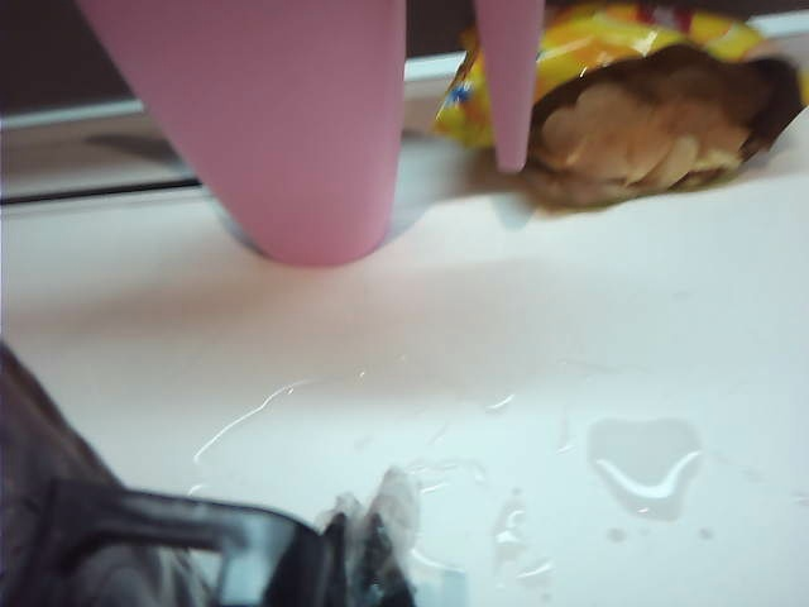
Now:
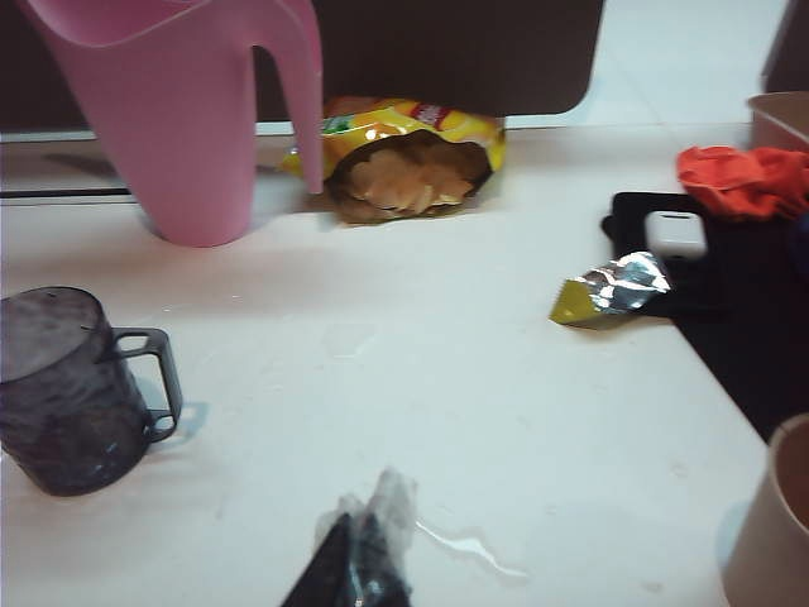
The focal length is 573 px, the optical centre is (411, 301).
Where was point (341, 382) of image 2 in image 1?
[670, 566]
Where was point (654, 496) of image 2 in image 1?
out of view
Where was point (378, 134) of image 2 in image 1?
[603, 56]
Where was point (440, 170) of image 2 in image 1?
[694, 110]
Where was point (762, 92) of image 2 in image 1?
out of view
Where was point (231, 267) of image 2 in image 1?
[379, 302]
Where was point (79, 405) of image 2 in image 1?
out of view
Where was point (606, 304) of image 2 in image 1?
out of view
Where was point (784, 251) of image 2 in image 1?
out of view
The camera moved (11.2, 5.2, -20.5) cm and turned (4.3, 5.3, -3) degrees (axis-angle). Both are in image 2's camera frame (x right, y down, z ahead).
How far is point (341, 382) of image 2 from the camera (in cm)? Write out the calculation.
Match in image 1: (670, 566)
Lens distortion: small
Corrected for the turn = (670, 566) rotated by (-4.3, -5.3, 3) degrees = (602, 621)
Disparity in x = 602 - 341 = 261 px
Pixels from centre = 602 - 411 = 191 px
Depth = (focal length * move right - pixels from centre * move ahead) / disparity = (573 * 11.2 - 191 * (-20.5)) / 261 = (6417.6 - (-3915.5)) / 261 = 10333.1 / 261 = 39.6 cm
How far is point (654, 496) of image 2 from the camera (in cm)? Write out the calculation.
Match in image 1: out of view, so can't triangulate
Depth by eye ≈ 32.6 cm
